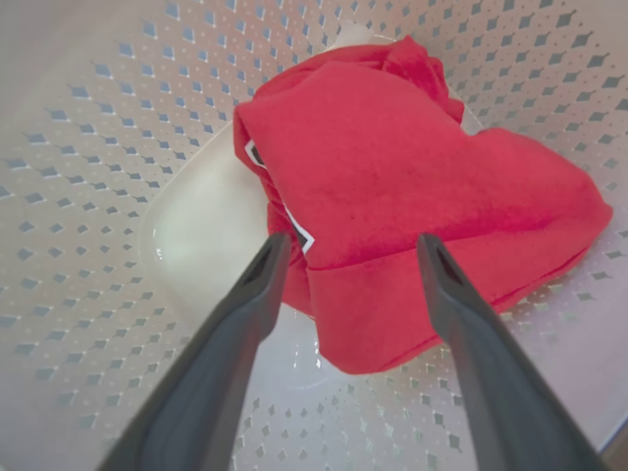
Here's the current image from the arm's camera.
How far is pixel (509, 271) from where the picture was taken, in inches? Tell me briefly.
From the viewpoint of this photo, pixel (509, 271) is 5 in away.
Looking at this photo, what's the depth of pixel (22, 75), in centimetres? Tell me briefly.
From the viewpoint of this photo, pixel (22, 75) is 11 cm away.
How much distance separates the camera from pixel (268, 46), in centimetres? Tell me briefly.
From the viewpoint of this photo, pixel (268, 46) is 19 cm away.
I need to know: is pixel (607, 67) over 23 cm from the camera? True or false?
False
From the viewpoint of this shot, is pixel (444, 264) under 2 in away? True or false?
False
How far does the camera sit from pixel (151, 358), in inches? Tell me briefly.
The depth of pixel (151, 358) is 7 in.
